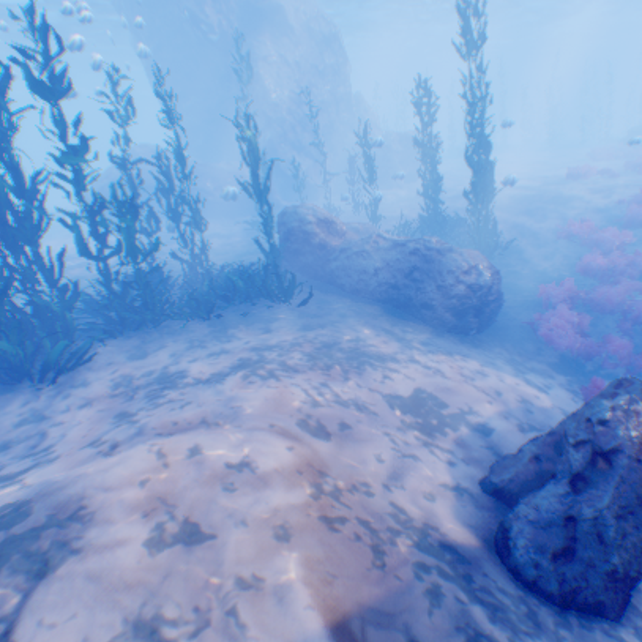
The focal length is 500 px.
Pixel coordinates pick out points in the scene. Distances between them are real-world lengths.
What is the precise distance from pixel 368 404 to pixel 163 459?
3251mm

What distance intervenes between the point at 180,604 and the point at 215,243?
17688 millimetres

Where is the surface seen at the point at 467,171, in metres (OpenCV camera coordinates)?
(10.39, -10.54, 34.02)

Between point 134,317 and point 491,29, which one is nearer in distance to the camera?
point 134,317

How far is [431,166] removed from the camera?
57.7 feet

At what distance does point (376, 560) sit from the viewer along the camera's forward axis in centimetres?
418

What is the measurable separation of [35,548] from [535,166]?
3444 centimetres

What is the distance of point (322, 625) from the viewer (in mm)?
3453

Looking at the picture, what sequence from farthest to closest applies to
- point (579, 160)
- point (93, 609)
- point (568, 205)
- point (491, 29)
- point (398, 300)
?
point (491, 29), point (579, 160), point (568, 205), point (398, 300), point (93, 609)

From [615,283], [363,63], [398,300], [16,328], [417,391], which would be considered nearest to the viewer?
[417,391]

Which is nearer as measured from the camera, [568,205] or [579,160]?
[568,205]

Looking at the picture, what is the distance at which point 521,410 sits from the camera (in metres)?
8.15

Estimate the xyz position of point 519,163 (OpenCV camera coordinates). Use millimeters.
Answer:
(14572, -11528, 34889)

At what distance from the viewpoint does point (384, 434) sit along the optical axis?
6.50 metres

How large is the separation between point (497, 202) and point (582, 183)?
191 inches

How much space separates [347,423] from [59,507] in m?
3.17

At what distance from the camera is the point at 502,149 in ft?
157

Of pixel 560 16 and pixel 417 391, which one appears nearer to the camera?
pixel 417 391

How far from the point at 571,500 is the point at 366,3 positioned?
4304cm

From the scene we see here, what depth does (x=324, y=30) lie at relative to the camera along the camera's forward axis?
96.1ft

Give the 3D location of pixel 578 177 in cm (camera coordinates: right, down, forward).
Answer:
(1293, -721, 2366)

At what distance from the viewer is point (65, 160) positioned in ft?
32.8

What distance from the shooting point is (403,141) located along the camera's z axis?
100 ft
